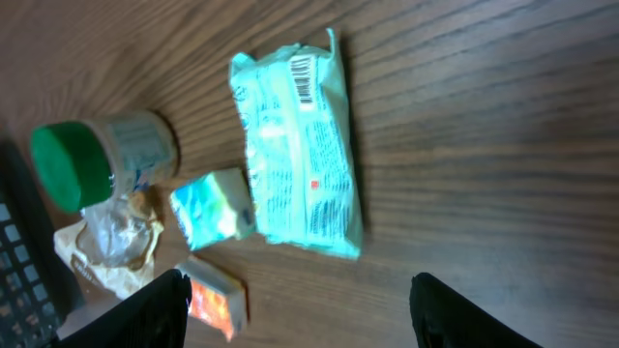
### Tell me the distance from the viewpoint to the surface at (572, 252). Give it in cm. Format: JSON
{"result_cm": 14.1}

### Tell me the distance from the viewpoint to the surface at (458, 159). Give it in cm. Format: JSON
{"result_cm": 15.5}

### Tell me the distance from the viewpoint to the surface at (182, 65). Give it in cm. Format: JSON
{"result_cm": 24.3}

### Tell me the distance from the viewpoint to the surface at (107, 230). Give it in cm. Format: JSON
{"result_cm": 32.2}

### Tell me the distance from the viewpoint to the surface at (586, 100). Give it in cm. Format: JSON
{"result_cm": 12.3}

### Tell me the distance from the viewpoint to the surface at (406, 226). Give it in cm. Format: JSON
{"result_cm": 18.2}

